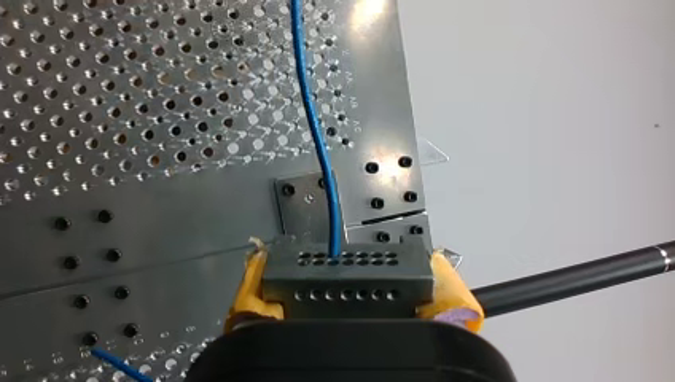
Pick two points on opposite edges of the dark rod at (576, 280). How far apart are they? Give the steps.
True span ~ 2.8 cm
Edge pixels: (573, 266), (580, 294)
Apparent span = sqrt((580 - 573)**2 + (294 - 266)**2) = 29 px
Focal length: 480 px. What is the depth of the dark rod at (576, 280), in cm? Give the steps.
Depth = focal length * true span / apparent span = 480 * 2.8 / 29 = 46.3 cm
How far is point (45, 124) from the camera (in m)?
0.350
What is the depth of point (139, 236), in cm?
36.9
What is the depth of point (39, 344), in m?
0.362
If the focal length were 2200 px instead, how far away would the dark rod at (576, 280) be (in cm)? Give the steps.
Depth = focal length * true span / apparent span = 2200 * 2.8 / 29 = 212.4 cm
